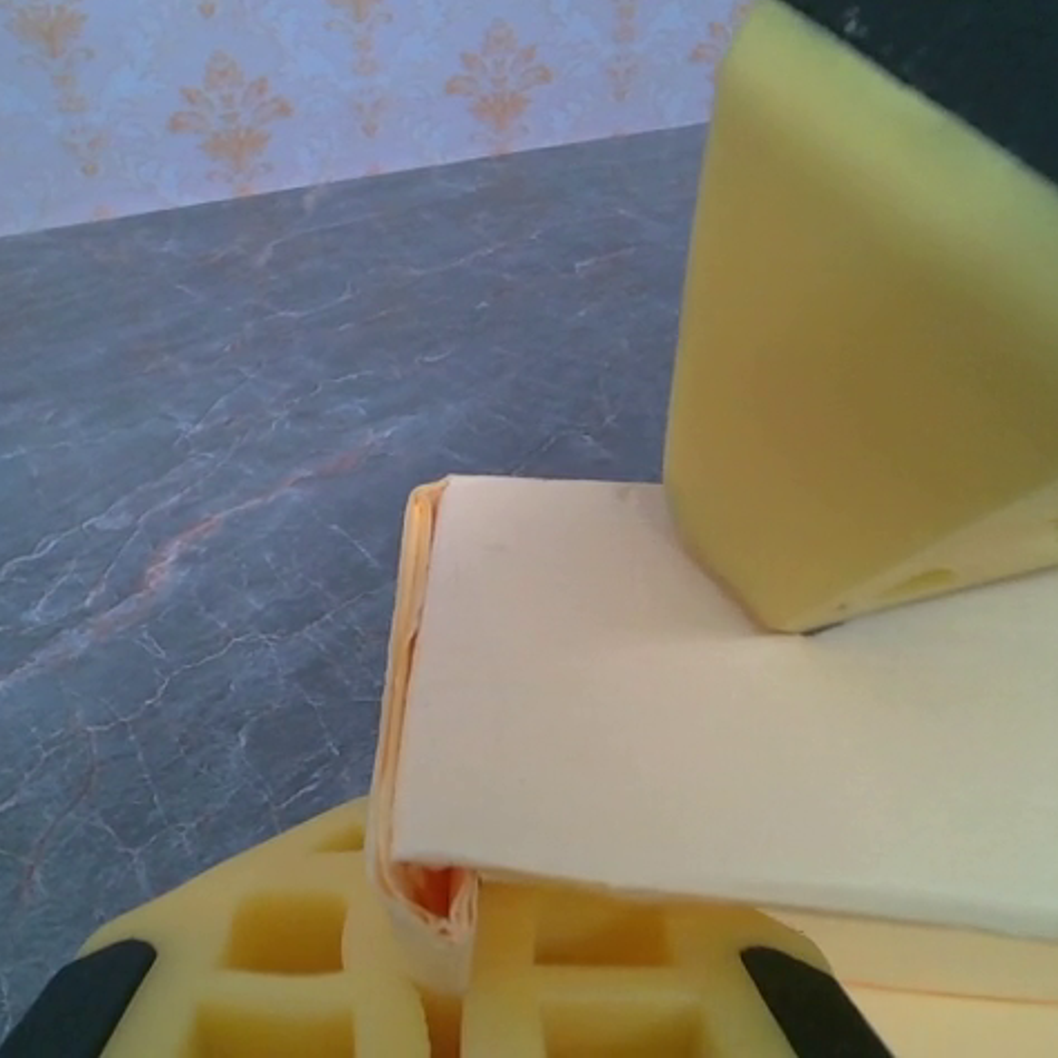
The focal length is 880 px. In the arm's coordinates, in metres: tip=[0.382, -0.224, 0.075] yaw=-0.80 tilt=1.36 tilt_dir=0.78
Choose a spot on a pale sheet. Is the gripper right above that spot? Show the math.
Pale sheet: pixel (940, 762)
Going straight down, the gripper lands at: (446, 849)
Offset right in the image ≈ 0.036 m
Offset up in the image ≈ -0.013 m (measured parallel to the ground, though from here the point appears above the landing spot)
Image right, in the arm's axes = (cos(yaw), sin(yaw)) = (cos(-0.80), sin(-0.80)) = (0.697, -0.717)
Image up, in the arm's axes = (-sin(yaw), cos(yaw)) = (0.717, 0.697)
Move = offset right * image right + offset up * image up = 0.036 * (0.697, -0.717) + (-0.013) * (0.717, 0.697) = (0.016, -0.035) m
Goal = tip + move = (0.382, -0.224) + (0.016, -0.035) = (0.398, -0.259) m
Length of the move = sqrt(0.016^2 + (-0.035)^2) = 0.038 m
Lined up (within 0.02 m)? 0.038 >= 0.02, so no
